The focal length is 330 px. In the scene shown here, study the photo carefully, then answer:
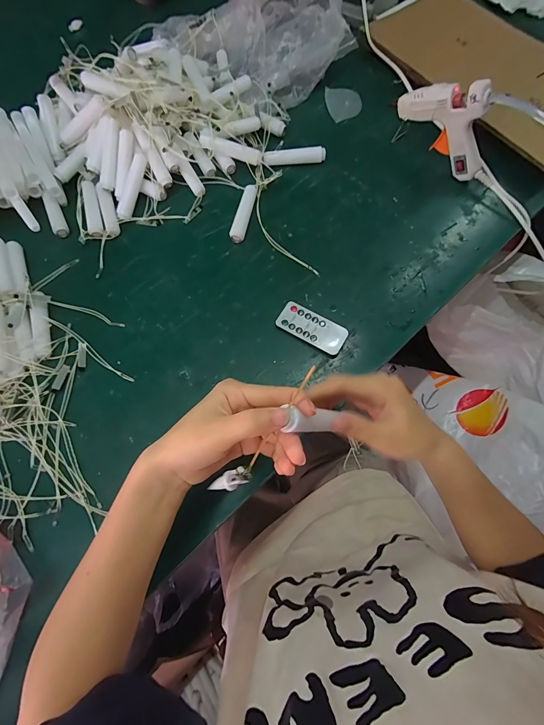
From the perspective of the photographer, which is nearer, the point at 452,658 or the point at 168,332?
the point at 452,658

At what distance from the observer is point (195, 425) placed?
0.241 meters

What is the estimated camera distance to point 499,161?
497 mm

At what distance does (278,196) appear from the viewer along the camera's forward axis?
1.563ft

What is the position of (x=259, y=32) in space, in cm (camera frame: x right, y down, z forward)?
(-1.8, -49.5, 49.4)

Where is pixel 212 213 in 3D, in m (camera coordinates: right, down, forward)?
(-0.085, -0.215, 0.474)

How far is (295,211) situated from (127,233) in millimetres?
239

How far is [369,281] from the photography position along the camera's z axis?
1.412ft

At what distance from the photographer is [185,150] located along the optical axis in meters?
0.493

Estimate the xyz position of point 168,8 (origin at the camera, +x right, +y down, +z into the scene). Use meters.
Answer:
(-0.215, -0.738, 0.686)

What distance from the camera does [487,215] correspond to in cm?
45.5

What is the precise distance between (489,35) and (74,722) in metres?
0.947

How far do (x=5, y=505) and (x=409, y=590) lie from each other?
1.325 feet

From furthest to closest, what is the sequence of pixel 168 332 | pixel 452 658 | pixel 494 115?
pixel 494 115 → pixel 168 332 → pixel 452 658

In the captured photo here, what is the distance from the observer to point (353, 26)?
58.0 centimetres

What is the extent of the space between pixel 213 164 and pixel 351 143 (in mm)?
215

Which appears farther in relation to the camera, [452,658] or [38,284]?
[38,284]

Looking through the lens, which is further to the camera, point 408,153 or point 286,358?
point 408,153

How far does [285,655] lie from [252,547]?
0.318 m

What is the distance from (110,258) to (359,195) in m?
0.361

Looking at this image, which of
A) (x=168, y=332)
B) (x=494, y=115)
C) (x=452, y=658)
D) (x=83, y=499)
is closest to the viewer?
(x=452, y=658)

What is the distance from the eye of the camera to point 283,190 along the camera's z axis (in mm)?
480

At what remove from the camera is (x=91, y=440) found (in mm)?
373
